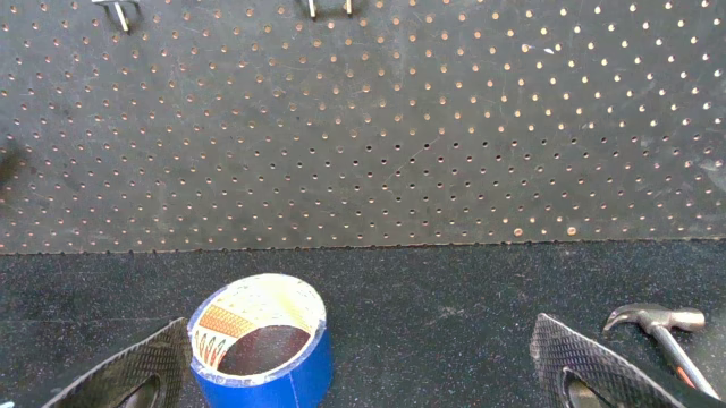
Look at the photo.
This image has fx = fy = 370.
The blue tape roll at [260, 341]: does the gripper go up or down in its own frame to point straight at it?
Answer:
Shift down.
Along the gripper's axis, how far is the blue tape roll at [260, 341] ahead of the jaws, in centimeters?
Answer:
About 12.6 centimeters.
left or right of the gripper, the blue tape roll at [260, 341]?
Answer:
That's left.
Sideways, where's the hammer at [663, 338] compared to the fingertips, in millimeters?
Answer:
206 millimeters to the right, approximately.
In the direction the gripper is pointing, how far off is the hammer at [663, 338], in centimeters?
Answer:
11.2 centimeters.
